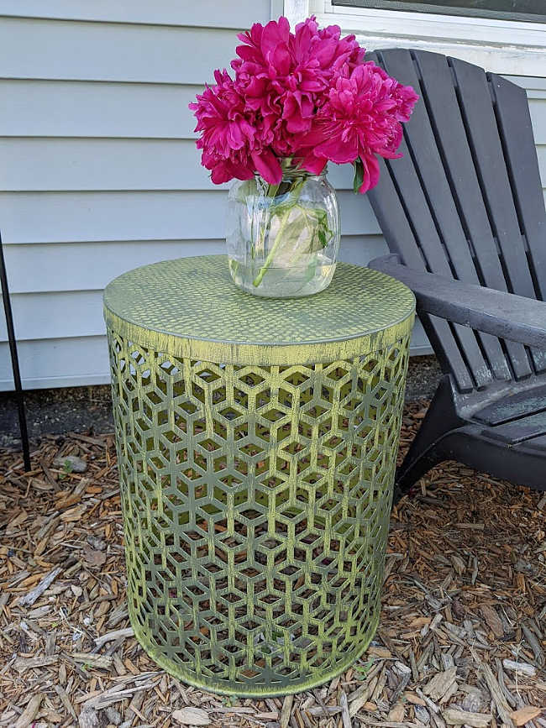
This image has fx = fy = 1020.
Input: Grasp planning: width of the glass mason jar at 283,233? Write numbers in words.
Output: Fourteen centimetres
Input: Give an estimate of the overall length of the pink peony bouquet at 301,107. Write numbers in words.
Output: Twenty-five centimetres
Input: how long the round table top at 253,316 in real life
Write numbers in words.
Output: Thirty-eight centimetres
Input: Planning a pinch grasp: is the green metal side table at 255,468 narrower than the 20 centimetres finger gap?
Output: No
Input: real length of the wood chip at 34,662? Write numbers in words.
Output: Six centimetres
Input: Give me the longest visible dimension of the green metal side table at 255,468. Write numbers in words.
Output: Fifty-four centimetres
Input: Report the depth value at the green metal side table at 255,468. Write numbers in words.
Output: One hundred twenty centimetres
